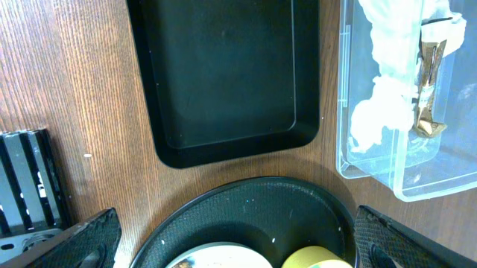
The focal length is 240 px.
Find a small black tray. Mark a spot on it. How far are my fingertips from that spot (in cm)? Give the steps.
Where the fingertips would meet: at (237, 220), depth ~ 9.5 cm
Small black tray: at (229, 51), depth ~ 27.9 cm
Ahead = object depth - fingertip depth = 27.9 - 9.5 = 18.4 cm
Right of the fingertips ~ -1.1 cm
Down from the fingertips ~ -13.0 cm
Total distance = sqrt(ahead**2 + right**2 + down**2) = sqrt(18.4**2 + (-1.1)**2 + (-13.0)**2) = 22.6 cm
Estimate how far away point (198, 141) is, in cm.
29.6
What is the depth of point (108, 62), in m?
0.25
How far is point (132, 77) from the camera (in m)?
0.26
